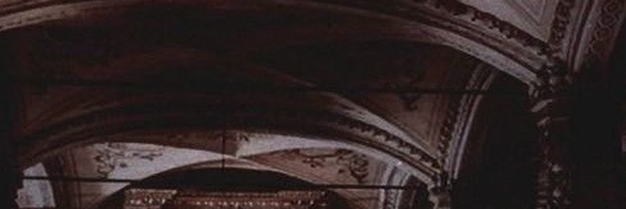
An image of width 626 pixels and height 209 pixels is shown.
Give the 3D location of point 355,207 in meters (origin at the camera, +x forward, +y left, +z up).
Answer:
(18.36, -0.62, -1.50)

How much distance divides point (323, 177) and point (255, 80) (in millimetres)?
5680

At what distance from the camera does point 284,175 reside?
1787 cm

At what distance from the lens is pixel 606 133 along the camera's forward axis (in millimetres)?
8519

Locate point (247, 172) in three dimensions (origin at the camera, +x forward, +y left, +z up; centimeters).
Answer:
(1766, 92, -96)

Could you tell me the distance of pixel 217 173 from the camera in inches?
695

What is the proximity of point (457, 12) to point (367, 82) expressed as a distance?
3.30 m

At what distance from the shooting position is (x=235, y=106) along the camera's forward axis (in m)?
13.1

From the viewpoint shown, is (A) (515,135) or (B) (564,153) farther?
(A) (515,135)

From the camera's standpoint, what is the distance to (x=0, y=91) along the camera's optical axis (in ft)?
39.8

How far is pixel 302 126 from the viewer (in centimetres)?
1314

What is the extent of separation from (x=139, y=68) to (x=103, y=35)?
708mm

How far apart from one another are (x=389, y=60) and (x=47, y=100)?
137 inches

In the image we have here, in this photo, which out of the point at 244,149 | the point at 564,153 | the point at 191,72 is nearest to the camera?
the point at 564,153

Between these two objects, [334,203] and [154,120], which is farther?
[334,203]

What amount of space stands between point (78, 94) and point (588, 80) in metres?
5.77

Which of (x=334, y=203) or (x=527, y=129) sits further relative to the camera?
(x=334, y=203)

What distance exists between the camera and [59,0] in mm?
8778

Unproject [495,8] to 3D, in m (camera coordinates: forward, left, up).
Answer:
(8.92, -1.29, 0.68)

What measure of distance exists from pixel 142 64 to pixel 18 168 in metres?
2.02

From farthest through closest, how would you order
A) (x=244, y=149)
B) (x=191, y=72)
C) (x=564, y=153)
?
(x=244, y=149) > (x=191, y=72) > (x=564, y=153)

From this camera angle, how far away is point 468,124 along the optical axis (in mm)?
12364

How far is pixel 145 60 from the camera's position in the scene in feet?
38.1
